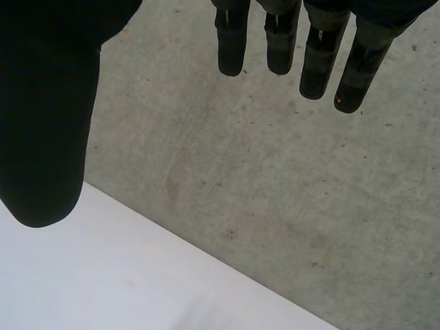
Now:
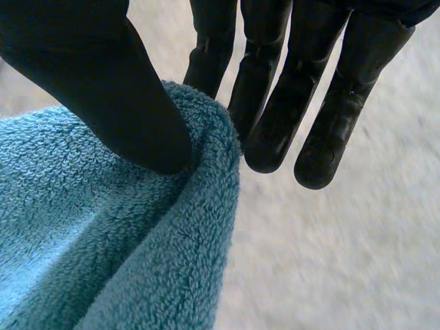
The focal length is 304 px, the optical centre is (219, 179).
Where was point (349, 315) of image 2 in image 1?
[366, 229]
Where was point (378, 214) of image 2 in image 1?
[412, 137]
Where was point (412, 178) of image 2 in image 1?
out of view
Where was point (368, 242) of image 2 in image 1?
[397, 164]
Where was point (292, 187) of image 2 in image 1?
[327, 108]
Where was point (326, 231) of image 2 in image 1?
[356, 151]
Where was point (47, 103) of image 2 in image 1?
hidden
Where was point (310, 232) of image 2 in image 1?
[340, 151]
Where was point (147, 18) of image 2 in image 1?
out of view
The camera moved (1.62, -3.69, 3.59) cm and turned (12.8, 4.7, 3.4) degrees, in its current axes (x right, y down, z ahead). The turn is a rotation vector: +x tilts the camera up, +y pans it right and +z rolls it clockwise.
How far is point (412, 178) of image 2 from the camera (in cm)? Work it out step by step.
Match in image 1: out of view, so can't triangulate
Estimated depth ≈ 60.2 cm
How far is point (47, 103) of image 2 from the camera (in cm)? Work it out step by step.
Match in image 1: hidden, so can't triangulate
Estimated depth ≈ 78.7 cm
